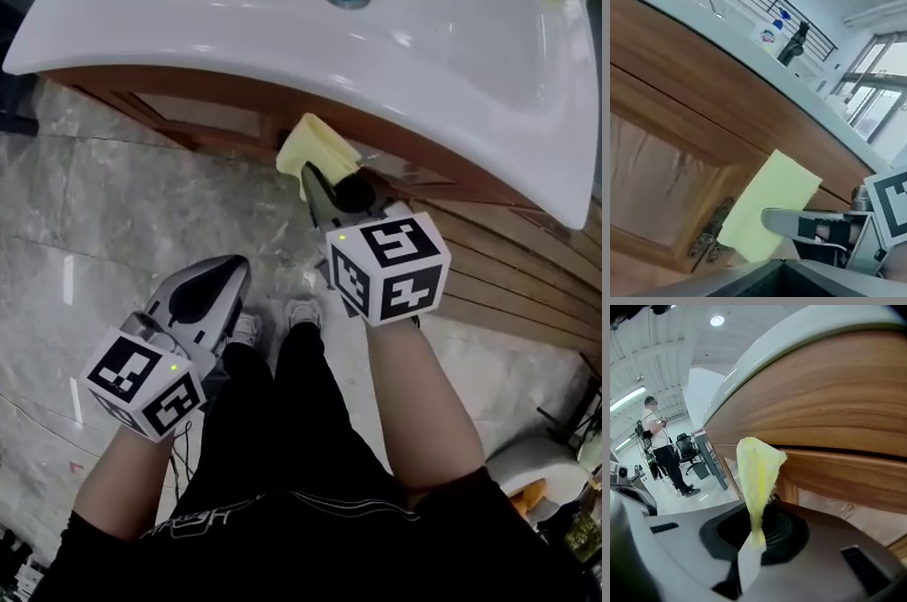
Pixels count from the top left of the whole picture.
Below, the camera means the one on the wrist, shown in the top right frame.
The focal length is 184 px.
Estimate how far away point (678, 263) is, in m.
0.29
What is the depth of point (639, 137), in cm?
19.2
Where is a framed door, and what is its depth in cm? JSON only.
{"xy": [647, 176], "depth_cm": 21.6}
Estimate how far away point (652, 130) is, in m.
0.19
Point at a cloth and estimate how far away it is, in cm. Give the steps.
Location: (770, 199)
Edges: (738, 252), (798, 164)
Apparent size = √((798 − 738)² + (252 − 164)²) = 107 px
Physical size ≈ 13.9 cm
Distance from the camera = focal length × physical size / apparent size = 184 × 13.9 / 107 = 23.9 cm
